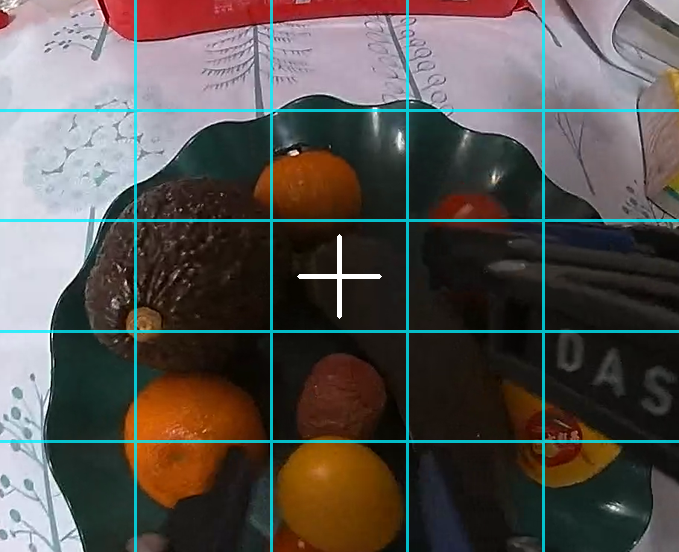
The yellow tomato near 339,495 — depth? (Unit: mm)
92
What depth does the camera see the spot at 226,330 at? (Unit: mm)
121
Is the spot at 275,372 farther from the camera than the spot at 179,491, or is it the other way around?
spot at 275,372
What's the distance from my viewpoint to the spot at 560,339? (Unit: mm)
55
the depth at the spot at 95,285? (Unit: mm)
108
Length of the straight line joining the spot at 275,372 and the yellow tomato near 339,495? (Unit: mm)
75
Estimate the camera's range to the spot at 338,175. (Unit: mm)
162
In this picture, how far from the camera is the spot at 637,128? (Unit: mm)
260
